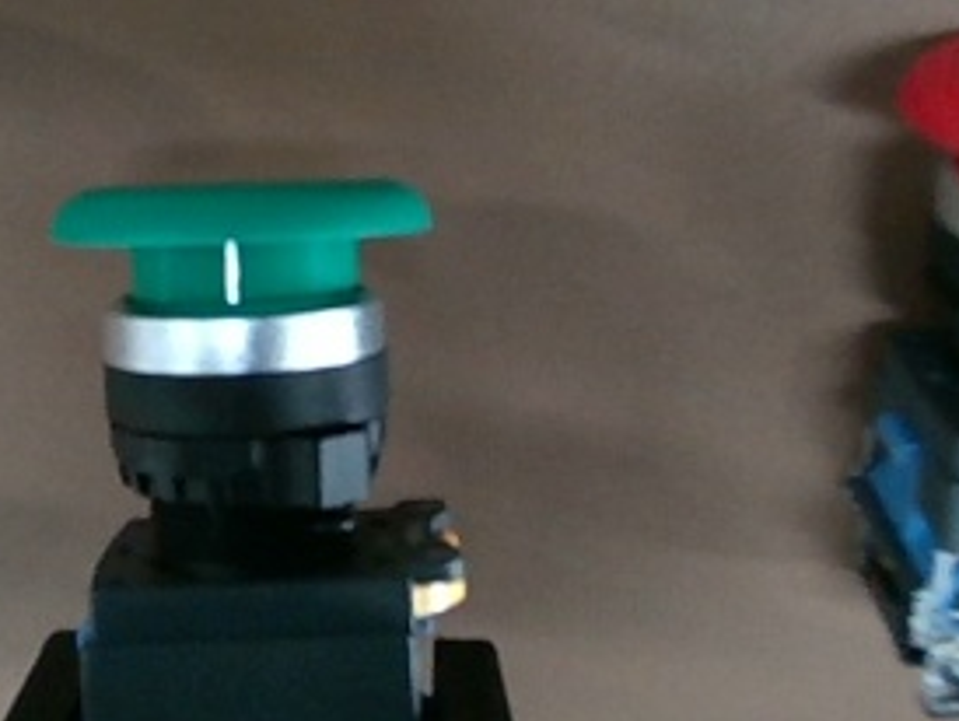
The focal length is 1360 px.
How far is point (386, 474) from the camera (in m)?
0.182
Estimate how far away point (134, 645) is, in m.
0.133
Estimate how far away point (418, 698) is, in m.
0.137
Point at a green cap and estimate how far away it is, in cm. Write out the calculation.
Position in the image: (264, 246)
Edge pixels: (240, 182), (244, 312)
Apparent size = √((244 - 240)² + (312 - 182)²) = 130 px
Real size ≈ 1.3 cm
Depth = focal length × real size / apparent size = 1360 × 1.3 / 130 = 13.6 cm
